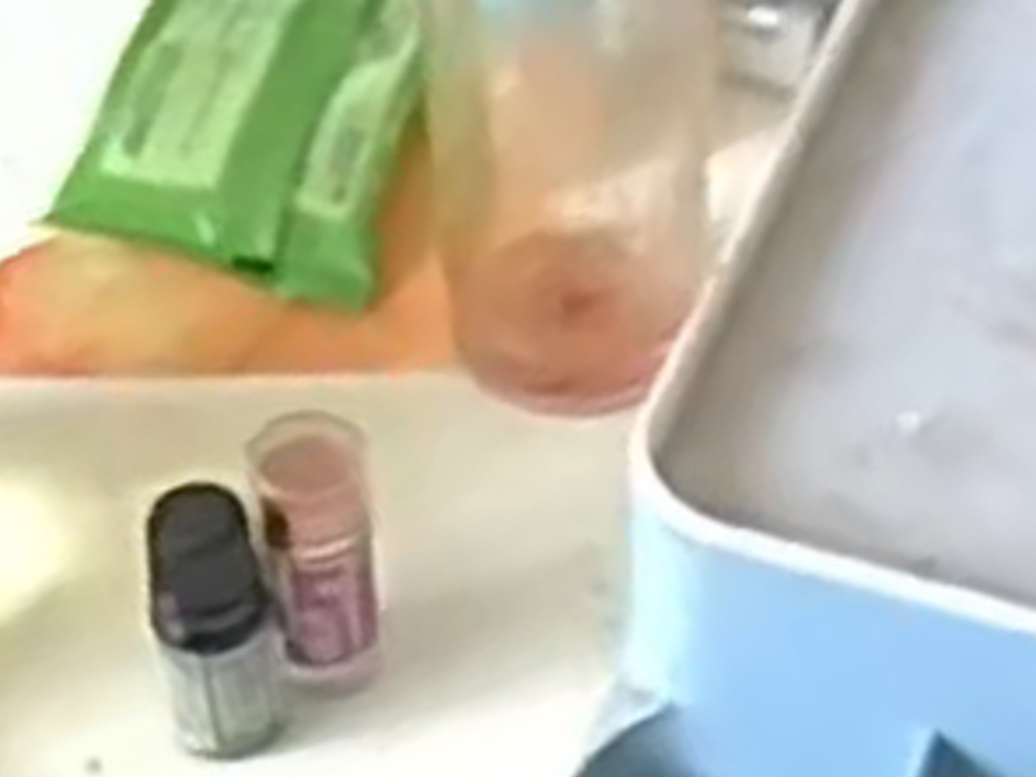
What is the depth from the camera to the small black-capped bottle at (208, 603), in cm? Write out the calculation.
Opposite edges: (178, 485), (248, 757)
Real size across the view ≈ 5.6 cm
Size in the image = sqrt((248 - 178)^2 + (757 - 485)^2) = 281 px
Focal length ≈ 2640 px
Distance = focal length * real size / size in the image = 2640 * 5.6 / 281 = 52.6 cm
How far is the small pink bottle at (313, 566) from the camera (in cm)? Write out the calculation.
Opposite edges: (297, 412), (343, 687)
Real size across the view ≈ 5.6 cm
Size in the image = sqrt((343 - 297)^2 + (687 - 412)^2) = 279 px
Distance = focal length * real size / size in the image = 2640 * 5.6 / 279 = 53.0 cm
